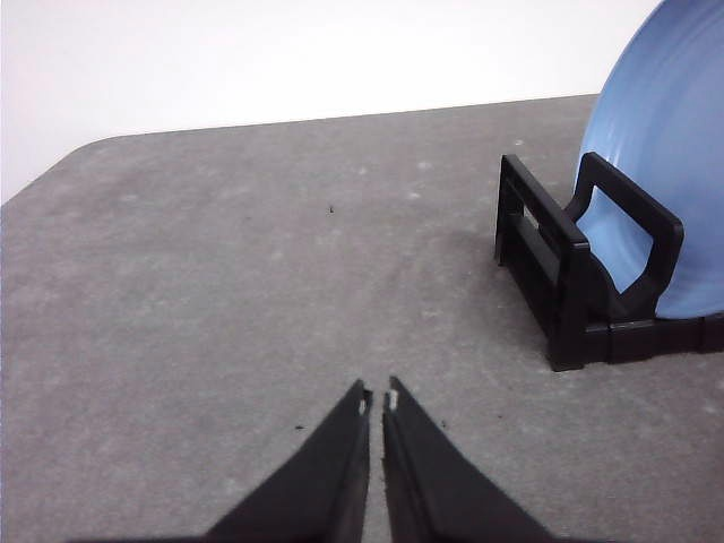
Q: Are the camera and the spot at pixel 229,123 separated by more than 50 in? Yes or no?
A: No
Q: What depth would a depth sensor at the camera report for the spot at pixel 502,446? Answer in inches. Just the number.
A: 9.7
Q: distance from camera to the spot at pixel 25,286? Answer in inches. Just the number.
A: 16.0
Q: More than 20 in between the camera and the spot at pixel 144,152? Yes or no?
A: Yes
